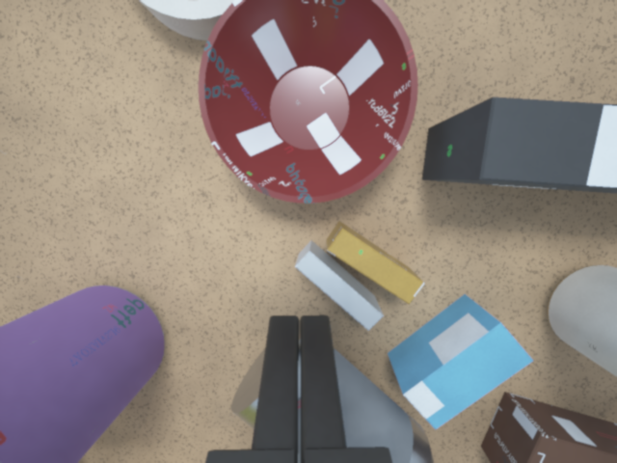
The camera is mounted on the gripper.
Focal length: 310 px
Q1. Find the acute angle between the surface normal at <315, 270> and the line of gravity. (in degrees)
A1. 0 deg

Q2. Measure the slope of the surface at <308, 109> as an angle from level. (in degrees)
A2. 0 deg

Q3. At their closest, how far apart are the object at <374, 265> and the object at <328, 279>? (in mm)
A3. 6 mm

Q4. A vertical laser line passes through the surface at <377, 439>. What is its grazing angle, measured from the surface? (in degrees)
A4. 48 deg

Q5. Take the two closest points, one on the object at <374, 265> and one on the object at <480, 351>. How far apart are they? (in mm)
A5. 32 mm

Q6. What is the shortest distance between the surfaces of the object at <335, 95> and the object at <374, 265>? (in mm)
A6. 17 mm

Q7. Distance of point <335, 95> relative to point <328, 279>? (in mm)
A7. 101 mm

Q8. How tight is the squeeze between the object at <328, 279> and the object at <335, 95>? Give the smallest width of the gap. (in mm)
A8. 26 mm

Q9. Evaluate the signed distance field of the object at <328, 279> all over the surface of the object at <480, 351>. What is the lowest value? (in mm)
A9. 34 mm

